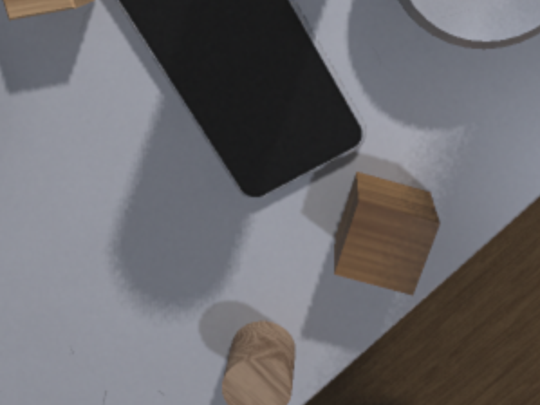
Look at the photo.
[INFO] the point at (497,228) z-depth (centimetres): 36
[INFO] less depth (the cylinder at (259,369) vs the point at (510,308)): cylinder at (259,369)
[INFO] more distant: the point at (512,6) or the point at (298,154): point at (298,154)
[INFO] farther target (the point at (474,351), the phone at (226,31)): point at (474,351)
